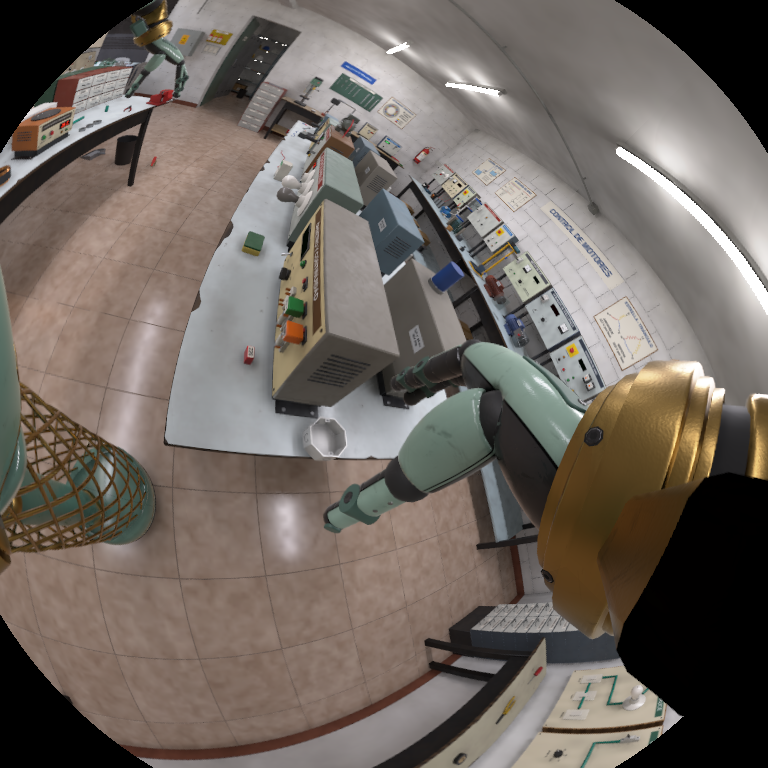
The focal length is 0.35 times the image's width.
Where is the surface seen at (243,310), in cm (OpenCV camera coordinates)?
(-39.6, -20.7, 67.1)

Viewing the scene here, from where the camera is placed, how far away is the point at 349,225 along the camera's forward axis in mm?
639

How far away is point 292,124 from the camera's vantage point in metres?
3.108

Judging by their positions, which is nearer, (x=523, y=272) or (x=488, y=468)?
(x=488, y=468)

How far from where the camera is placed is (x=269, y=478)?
1.228m

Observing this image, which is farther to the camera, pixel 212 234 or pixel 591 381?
pixel 591 381

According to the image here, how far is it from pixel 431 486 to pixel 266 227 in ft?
3.720

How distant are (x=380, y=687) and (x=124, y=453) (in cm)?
184.5

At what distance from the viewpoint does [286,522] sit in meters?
1.173

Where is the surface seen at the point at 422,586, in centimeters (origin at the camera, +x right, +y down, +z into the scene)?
(26.1, 137.3, 146.0)

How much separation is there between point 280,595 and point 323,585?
0.244 metres

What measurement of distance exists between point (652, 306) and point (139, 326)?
3885 mm

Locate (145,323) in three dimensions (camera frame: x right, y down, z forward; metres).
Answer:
(-1.312, -0.333, 1.049)

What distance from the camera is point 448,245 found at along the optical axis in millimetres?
2860

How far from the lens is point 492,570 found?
1954 mm

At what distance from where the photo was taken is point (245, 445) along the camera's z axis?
1.746ft

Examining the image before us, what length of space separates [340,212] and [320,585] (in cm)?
160.5

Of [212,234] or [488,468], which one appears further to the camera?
[488,468]

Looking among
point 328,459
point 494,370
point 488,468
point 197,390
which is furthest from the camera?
point 488,468

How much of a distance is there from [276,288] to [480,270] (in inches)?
101.66

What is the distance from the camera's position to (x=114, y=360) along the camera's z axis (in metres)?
0.868

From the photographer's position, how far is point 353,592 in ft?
3.876

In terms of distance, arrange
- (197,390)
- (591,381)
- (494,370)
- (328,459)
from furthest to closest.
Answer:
(591,381), (328,459), (197,390), (494,370)
